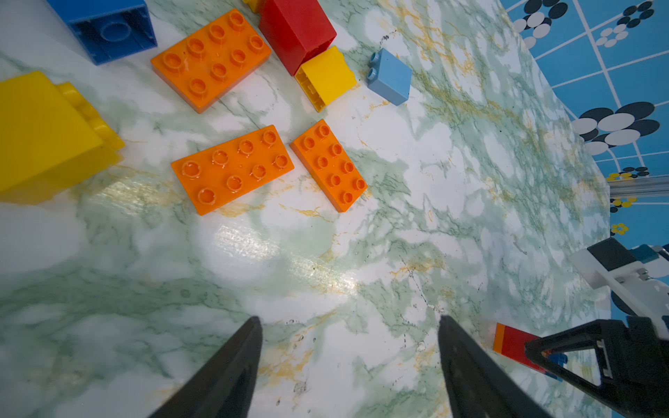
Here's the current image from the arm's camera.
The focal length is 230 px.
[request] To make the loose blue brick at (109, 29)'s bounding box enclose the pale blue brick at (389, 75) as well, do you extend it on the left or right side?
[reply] right
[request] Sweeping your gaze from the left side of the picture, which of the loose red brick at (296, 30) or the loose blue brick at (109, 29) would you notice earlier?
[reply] the loose blue brick
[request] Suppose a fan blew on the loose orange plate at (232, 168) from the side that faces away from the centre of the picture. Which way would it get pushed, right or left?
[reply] right
